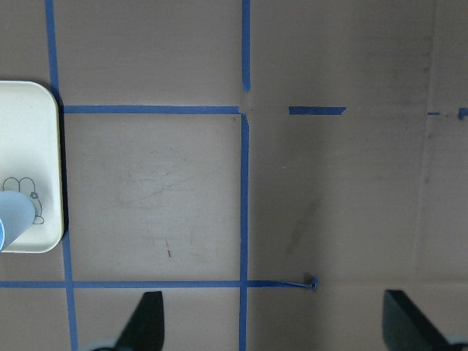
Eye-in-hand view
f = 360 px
Distance, please: fingertips to the cup.
=> 40.4 cm
